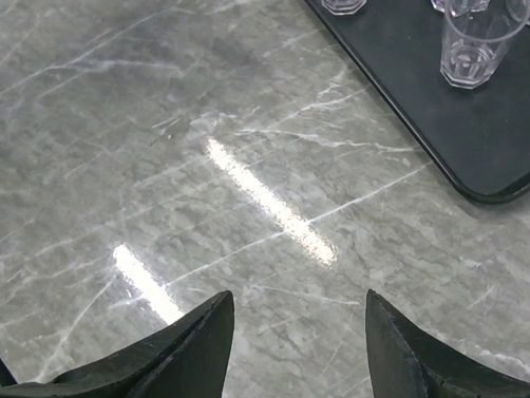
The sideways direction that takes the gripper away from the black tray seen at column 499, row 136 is left.
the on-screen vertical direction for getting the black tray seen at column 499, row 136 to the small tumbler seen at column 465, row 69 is up
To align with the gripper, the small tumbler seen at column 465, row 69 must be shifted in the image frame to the left.
